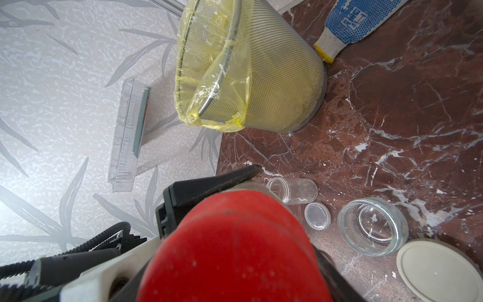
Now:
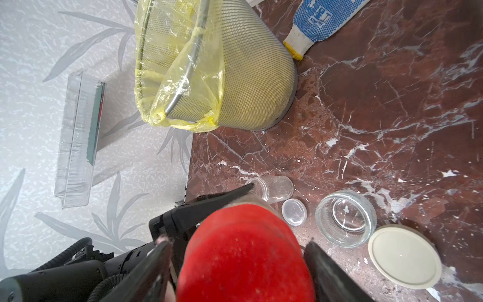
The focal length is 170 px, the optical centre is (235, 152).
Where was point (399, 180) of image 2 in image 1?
[438, 191]
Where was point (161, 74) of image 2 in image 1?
[197, 80]
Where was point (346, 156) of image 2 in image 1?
[377, 162]
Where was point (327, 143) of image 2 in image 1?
[356, 147]
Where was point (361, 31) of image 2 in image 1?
[399, 31]
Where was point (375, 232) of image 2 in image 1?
[406, 244]
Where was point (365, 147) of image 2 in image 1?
[399, 154]
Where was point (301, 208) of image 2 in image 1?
[324, 213]
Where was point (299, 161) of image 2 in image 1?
[325, 165]
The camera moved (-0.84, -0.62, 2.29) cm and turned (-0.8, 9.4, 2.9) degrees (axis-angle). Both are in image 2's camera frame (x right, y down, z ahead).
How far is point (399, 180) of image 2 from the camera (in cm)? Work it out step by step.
Match in image 1: (438, 191)
Lens distortion: small
With the camera's turn undone = (438, 191) rotated by (0.8, -9.4, -2.9) degrees = (382, 175)
Parallax in x = 382 - 399 = -17 px
Pixels from centre = 382 - 235 = 147 px
Depth = (focal length * move right - pixels from centre * move ahead) / parallax = (170 * (-0.84) - 147 * 2.29) / (-17) = (-142.8 - 336.63) / (-17) = -479.43 / (-17) = 28.2 cm
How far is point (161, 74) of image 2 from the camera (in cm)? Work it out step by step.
Match in image 1: (197, 80)
Lens distortion: small, but non-square pixels can throw off triangulation
Estimated depth ~ 38.0 cm
